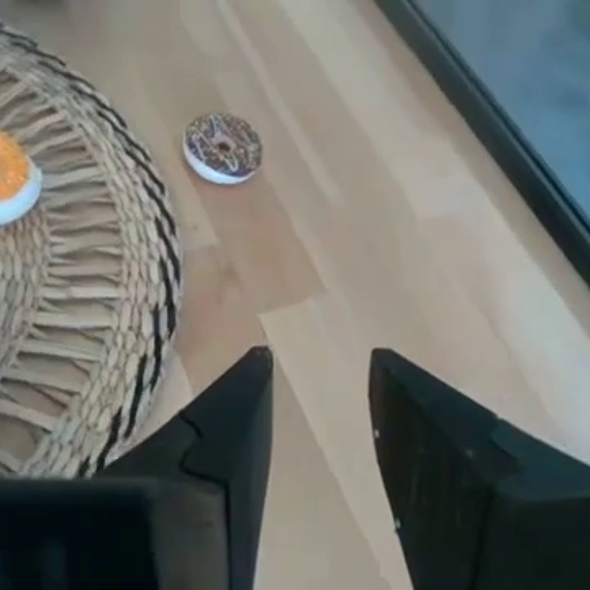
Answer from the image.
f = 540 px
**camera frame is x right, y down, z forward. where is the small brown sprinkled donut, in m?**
[-0.034, -0.092, 0.321]

